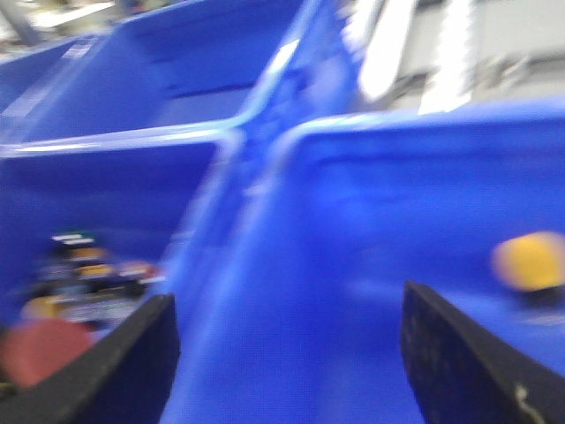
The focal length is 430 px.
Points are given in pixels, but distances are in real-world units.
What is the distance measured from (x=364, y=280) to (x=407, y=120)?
0.176m

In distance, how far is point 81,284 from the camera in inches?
21.38

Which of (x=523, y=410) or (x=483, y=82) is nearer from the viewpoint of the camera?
(x=523, y=410)

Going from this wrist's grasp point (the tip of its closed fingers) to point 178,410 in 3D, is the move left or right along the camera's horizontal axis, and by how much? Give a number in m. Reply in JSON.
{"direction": "left", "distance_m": 0.058}

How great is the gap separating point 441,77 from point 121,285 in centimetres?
48.8

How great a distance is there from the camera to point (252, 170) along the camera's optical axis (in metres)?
0.387

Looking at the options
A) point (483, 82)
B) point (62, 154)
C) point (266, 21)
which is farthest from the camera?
point (266, 21)

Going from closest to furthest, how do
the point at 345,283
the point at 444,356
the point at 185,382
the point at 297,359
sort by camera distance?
the point at 444,356
the point at 185,382
the point at 297,359
the point at 345,283

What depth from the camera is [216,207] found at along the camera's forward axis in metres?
0.341

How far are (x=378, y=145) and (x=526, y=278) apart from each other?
0.131m

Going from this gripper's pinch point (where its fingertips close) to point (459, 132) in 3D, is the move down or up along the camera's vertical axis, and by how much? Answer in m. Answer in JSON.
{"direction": "up", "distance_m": 0.077}

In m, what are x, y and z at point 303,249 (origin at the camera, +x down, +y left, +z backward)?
(0.038, -0.019, -0.343)

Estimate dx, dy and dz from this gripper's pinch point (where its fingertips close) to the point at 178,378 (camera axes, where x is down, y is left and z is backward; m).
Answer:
(0.069, 0.061, -0.134)

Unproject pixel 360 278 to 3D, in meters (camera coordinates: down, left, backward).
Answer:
(0.074, -0.078, -0.419)

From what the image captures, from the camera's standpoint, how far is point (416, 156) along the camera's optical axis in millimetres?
316

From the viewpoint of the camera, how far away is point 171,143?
1.326 ft

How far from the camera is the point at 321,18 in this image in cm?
49.9

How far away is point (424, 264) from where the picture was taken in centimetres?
40.1

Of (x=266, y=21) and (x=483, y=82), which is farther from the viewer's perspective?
(x=266, y=21)

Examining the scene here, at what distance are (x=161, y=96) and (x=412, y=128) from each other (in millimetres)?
625

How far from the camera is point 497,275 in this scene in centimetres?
36.5

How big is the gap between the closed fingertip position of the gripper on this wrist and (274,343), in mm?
202

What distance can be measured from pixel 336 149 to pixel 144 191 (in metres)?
0.249

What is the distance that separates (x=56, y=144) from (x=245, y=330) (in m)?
0.348

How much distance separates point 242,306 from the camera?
10.98 inches

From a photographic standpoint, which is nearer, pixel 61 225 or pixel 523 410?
pixel 523 410

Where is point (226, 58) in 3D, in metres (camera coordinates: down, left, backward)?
(-0.239, 0.089, -0.729)
